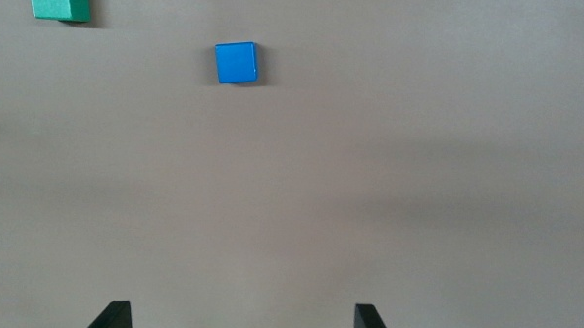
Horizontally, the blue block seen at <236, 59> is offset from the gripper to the left.
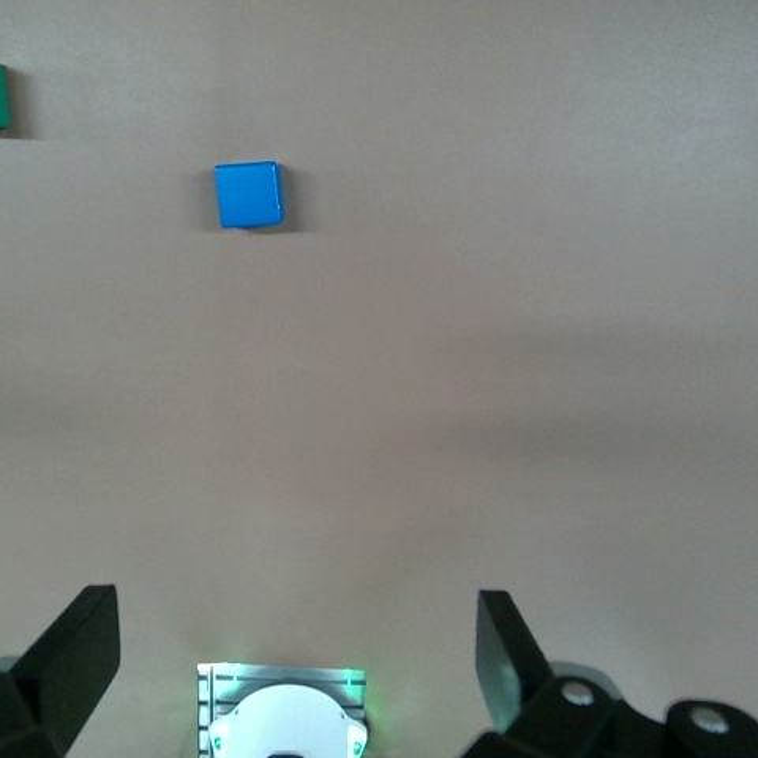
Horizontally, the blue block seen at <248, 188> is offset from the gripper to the left.
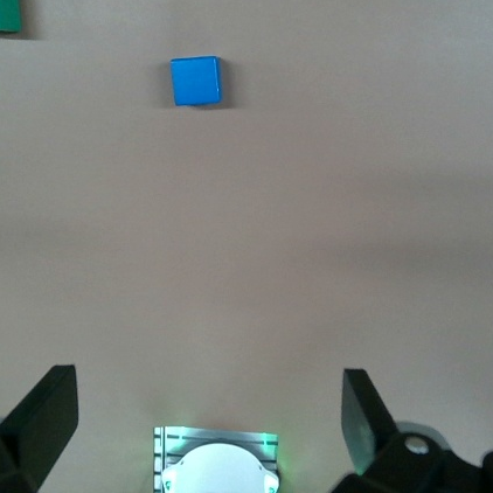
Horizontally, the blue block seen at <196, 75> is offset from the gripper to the left.
